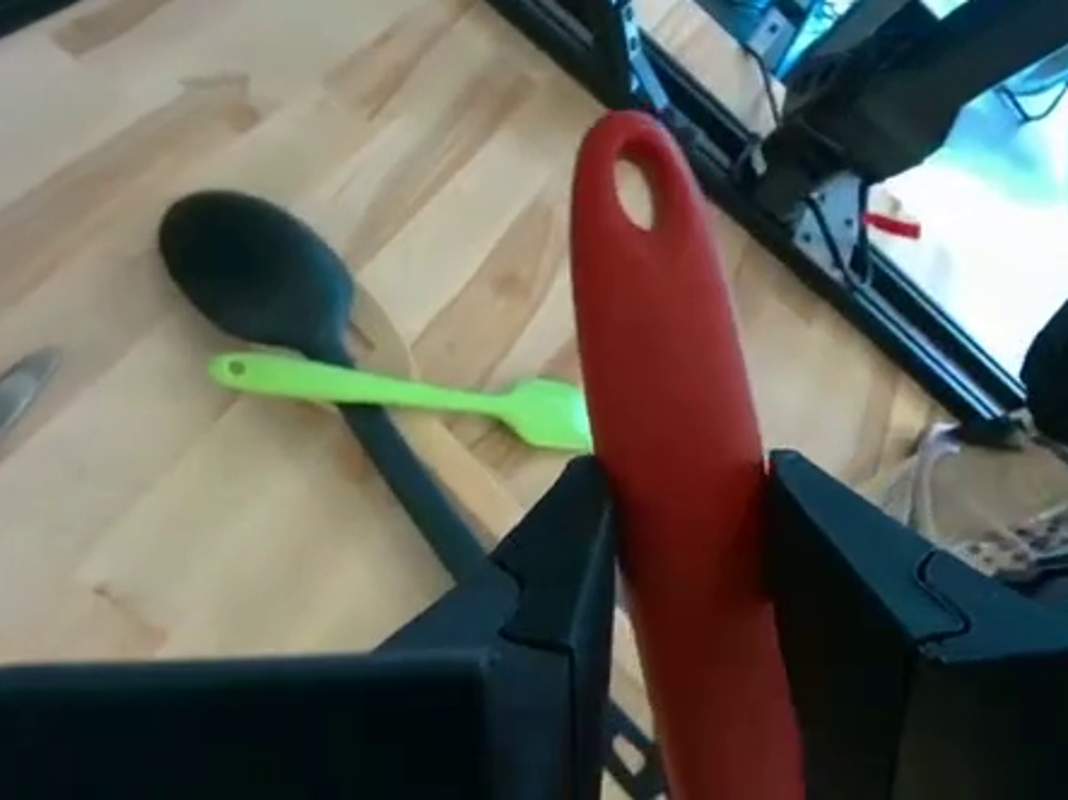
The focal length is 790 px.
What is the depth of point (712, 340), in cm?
9.6
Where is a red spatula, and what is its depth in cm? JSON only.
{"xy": [666, 381], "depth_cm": 9.5}
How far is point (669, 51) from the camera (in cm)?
62.7
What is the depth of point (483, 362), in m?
0.427
